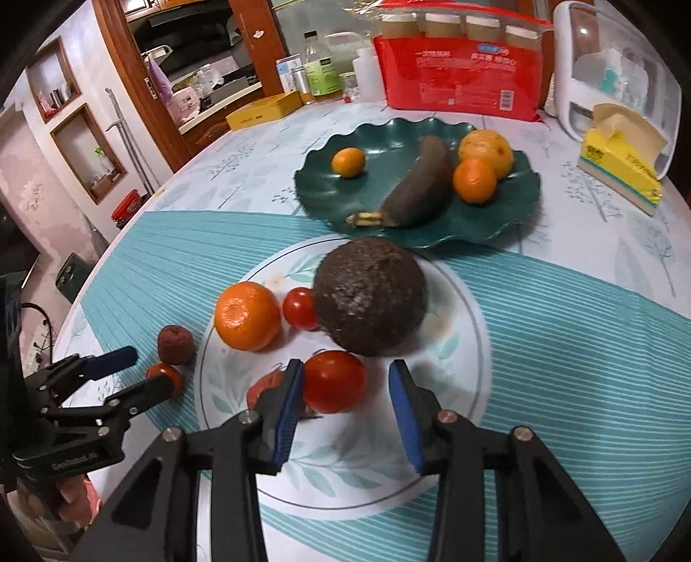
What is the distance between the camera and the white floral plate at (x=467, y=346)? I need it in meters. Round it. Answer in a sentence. From the lens, the white floral plate at (x=467, y=346) is about 0.14 m away.
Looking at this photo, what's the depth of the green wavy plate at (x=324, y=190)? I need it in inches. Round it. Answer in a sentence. The green wavy plate at (x=324, y=190) appears at a camera distance of 9 in.
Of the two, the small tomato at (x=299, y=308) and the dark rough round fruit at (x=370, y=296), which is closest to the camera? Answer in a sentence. For the small tomato at (x=299, y=308) versus the dark rough round fruit at (x=370, y=296), closer to the camera is the dark rough round fruit.
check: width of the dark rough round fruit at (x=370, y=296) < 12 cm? yes
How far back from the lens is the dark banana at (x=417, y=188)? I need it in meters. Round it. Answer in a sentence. Relative to the camera, the dark banana at (x=417, y=188) sits at a depth of 0.18 m.
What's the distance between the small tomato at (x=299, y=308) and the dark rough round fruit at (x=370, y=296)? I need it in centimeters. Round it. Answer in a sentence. The 3D distance between the small tomato at (x=299, y=308) and the dark rough round fruit at (x=370, y=296) comes to 6 cm.
